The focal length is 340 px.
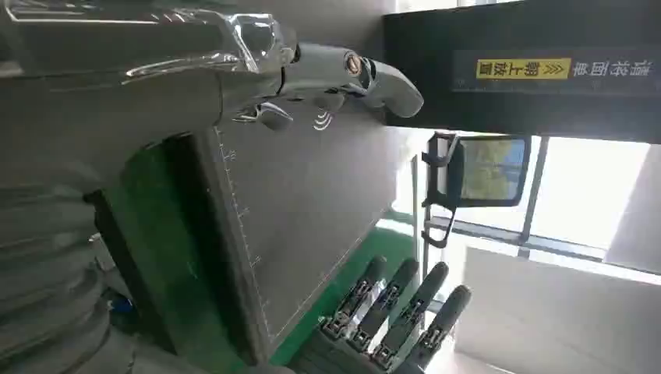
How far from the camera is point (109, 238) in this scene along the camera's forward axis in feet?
0.711
